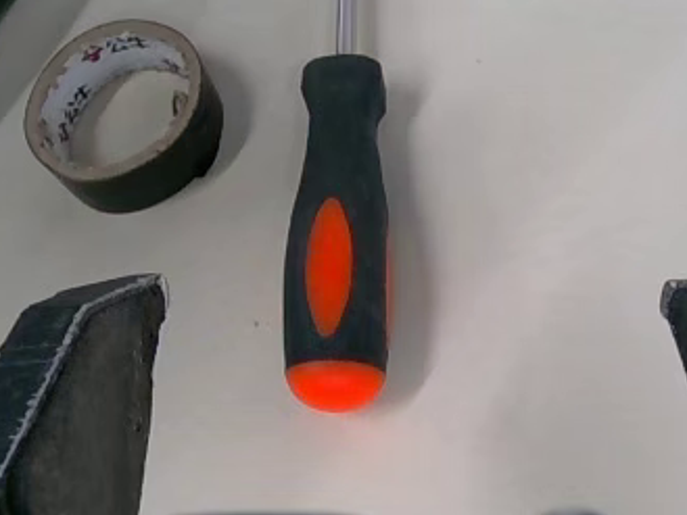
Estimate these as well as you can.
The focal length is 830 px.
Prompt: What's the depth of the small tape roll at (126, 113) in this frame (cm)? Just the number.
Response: 23

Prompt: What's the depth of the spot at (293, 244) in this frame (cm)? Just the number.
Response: 19

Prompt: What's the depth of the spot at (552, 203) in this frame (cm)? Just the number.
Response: 20

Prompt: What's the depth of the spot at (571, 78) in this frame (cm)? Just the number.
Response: 22

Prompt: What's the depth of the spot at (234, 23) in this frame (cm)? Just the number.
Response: 24

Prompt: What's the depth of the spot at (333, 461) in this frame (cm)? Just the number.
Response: 19

